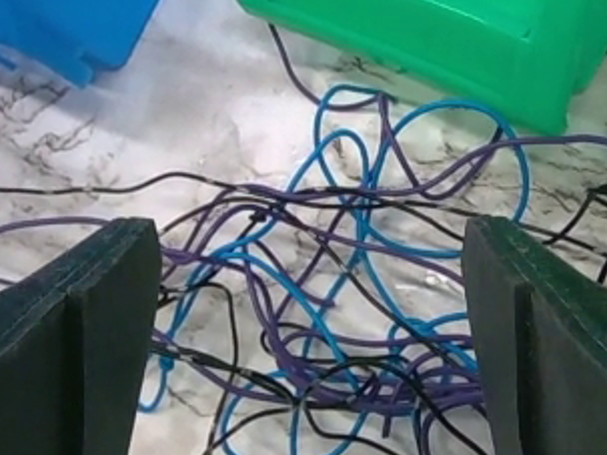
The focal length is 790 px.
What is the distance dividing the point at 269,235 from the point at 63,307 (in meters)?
0.164

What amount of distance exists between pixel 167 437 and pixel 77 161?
0.116 metres

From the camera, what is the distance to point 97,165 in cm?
30.6

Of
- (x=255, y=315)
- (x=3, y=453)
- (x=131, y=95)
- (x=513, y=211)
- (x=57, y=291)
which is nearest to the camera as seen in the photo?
(x=3, y=453)

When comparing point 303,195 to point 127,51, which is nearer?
point 303,195

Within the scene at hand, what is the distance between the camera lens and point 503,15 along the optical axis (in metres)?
0.199

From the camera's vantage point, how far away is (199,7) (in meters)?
0.309

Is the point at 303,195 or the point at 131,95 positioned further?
the point at 131,95

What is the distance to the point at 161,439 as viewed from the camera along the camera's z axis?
0.848 feet

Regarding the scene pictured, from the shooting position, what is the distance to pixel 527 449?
3.94 inches

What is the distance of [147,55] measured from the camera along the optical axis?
31.3 centimetres

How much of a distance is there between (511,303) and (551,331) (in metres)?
0.018

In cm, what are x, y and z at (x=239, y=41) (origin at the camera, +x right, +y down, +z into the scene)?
(-2.4, -7.1, 29.4)

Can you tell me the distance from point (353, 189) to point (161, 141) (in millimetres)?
84

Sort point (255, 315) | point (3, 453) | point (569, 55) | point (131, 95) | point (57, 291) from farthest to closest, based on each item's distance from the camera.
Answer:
1. point (131, 95)
2. point (255, 315)
3. point (569, 55)
4. point (57, 291)
5. point (3, 453)

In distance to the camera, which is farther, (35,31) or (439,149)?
(35,31)

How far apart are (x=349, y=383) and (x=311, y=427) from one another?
18 millimetres

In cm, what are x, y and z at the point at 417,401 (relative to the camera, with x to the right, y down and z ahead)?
(3.2, 4.7, 22.2)

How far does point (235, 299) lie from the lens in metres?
0.262

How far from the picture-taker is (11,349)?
87 millimetres

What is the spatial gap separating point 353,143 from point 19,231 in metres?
0.142

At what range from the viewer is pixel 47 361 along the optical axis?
0.093m

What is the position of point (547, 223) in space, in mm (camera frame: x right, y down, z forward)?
(70, -1, 223)
